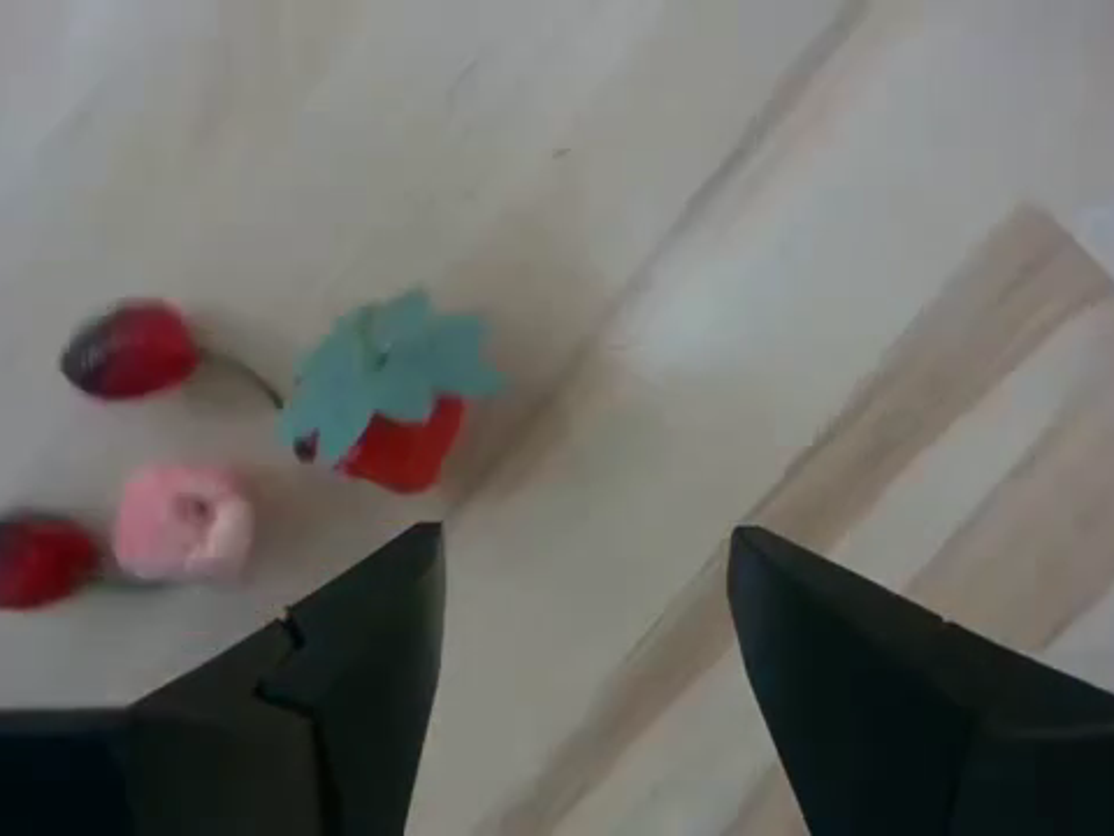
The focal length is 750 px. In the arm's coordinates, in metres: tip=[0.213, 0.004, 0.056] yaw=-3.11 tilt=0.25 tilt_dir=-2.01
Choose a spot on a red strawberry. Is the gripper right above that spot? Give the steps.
Red strawberry: pixel (29, 556)
Going straight down, the gripper lands at: (535, 477)
Offset right in the picture ≈ -0.103 m
Offset up in the picture ≈ -0.011 m
Picture right, in the arm's axes = (cos(yaw), sin(yaw)) = (cos(-3.11), sin(-3.11)) = (-1.000, -0.032)
Picture up, in the arm's axes = (-sin(yaw), cos(yaw)) = (0.032, -1.000)
Move = offset right × picture right + offset up × picture up = -0.103 × (-1.000, -0.032) + (-0.011) × (0.032, -1.000) = (0.103, 0.014) m
Goal = tip + move = (0.213, 0.004) + (0.103, 0.014) = (0.316, 0.018) m
Length of the move = √(0.103² + 0.014²) = 0.104 m
Lined up (within 0.02 m)? 0.104 ≥ 0.02, so no
